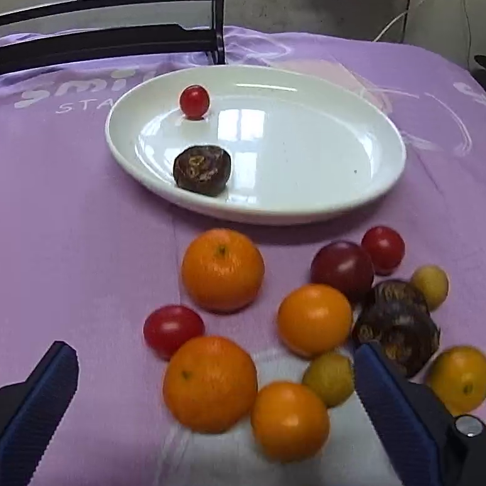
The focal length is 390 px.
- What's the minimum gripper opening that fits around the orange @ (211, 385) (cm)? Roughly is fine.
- 4 centimetres
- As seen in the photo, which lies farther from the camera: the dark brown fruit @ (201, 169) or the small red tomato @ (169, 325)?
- The dark brown fruit
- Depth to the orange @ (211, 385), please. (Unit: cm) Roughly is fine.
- 15 centimetres
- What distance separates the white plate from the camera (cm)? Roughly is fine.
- 33 centimetres
